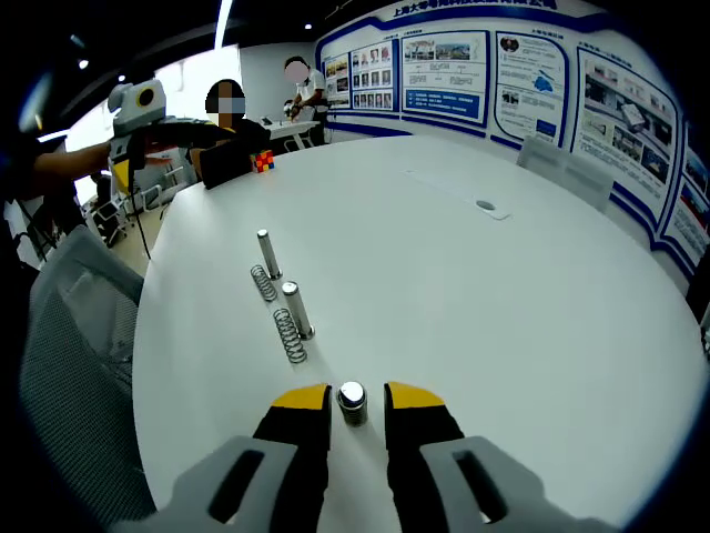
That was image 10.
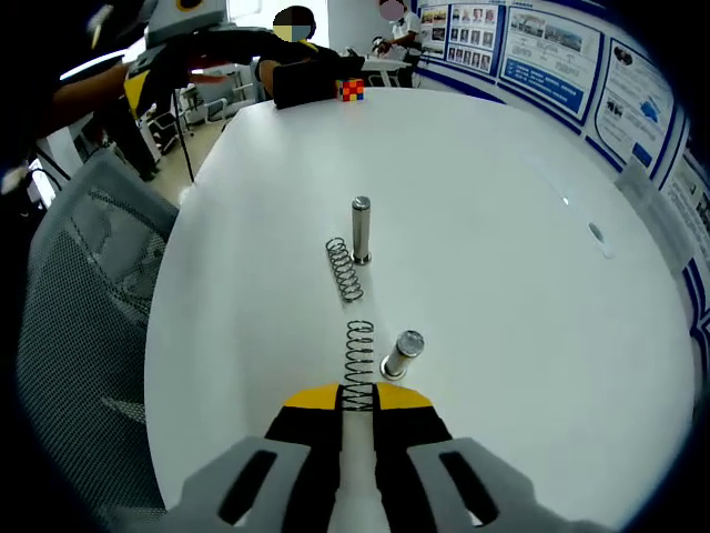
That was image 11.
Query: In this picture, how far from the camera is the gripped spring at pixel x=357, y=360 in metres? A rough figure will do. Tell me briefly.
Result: 0.14m or so.
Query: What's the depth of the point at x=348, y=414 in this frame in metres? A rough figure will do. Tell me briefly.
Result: 0.12m.
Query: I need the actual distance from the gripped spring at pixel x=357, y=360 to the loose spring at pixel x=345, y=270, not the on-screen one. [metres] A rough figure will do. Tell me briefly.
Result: My estimate is 0.07m.
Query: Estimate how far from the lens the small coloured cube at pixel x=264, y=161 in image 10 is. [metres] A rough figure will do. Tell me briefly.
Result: The depth is 0.58m.
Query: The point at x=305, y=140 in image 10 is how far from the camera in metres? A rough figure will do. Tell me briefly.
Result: Close to 2.13m.
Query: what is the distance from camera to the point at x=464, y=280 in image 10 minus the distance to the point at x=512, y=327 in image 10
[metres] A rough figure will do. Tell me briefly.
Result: Around 0.05m, I think.
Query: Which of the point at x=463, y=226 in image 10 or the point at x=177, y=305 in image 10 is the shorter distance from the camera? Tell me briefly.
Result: That would be the point at x=177, y=305 in image 10.
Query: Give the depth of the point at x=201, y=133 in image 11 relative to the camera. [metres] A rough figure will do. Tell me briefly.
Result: The depth is 2.57m.
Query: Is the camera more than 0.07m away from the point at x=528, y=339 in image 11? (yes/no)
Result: Yes
